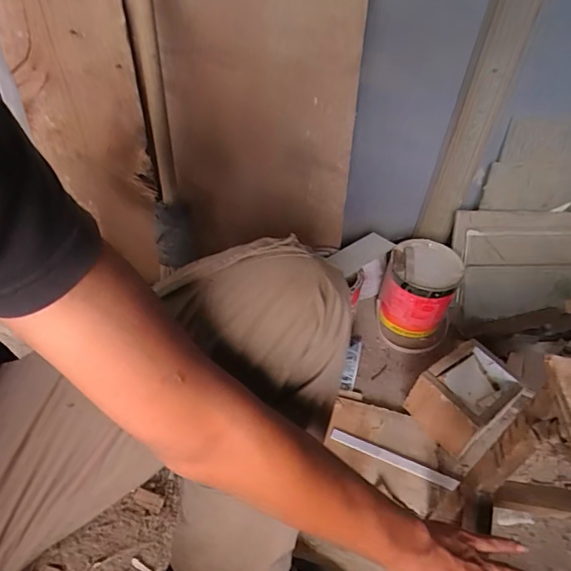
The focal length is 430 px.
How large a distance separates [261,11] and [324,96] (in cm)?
16.2

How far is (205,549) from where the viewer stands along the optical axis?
18.94 inches

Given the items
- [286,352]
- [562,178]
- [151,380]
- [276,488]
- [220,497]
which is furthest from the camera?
[562,178]

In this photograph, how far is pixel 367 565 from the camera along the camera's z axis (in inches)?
24.61

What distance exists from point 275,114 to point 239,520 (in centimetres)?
62.3

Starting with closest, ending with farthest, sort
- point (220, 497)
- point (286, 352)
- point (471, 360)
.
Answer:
point (286, 352), point (220, 497), point (471, 360)

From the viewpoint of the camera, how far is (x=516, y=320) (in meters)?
0.949

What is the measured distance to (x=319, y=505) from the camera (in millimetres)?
318

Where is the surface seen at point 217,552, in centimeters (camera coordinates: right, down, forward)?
(-7.5, 29.5, 47.6)

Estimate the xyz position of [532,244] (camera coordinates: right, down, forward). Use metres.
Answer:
(0.542, -0.091, 0.947)

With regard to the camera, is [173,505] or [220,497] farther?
[173,505]

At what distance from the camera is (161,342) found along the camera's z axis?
0.258 m

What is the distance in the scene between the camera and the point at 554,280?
96.1 cm

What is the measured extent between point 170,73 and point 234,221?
30.4cm

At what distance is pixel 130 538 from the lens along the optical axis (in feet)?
2.171

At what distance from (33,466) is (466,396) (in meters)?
0.661

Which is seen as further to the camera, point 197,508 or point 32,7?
point 32,7

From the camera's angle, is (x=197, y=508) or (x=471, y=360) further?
(x=471, y=360)

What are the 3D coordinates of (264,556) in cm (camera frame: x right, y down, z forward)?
(-2.3, 29.5, 46.9)

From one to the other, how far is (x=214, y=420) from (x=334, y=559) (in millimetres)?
482

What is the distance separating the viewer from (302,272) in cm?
35.4

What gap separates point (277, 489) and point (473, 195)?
94.9 cm

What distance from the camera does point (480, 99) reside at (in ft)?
2.763
